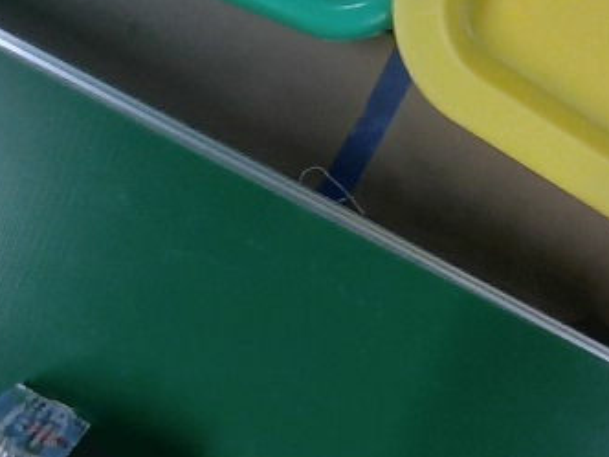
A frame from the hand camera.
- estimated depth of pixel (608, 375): 22 centimeters
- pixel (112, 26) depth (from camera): 28 centimeters
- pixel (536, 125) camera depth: 25 centimeters
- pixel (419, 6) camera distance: 24 centimeters
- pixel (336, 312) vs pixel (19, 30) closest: pixel (336, 312)
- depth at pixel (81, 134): 21 centimeters
